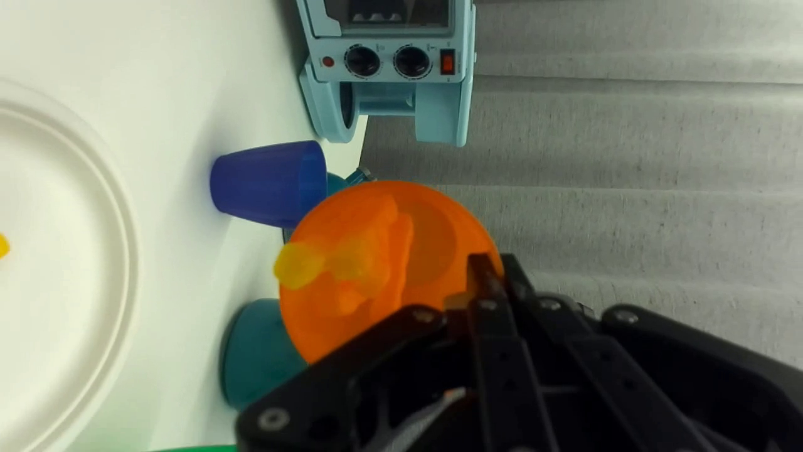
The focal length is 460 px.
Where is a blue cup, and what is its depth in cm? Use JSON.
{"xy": [268, 177], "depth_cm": 36.0}
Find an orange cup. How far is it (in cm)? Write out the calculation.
Pixel: (374, 253)
Opposite edges: (279, 296), (473, 217)
Size in pixels = sqrt((473 - 279)^2 + (296 - 217)^2) = 209 px
Physical size: about 8.0 cm
Distance from the camera = focal length * physical size / size in pixels = 460 * 8.0 / 209 = 17.6 cm
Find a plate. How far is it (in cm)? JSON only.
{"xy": [71, 261], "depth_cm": 23.9}
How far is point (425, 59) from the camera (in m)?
0.507
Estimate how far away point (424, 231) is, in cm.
18.1
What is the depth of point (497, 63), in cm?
143.9
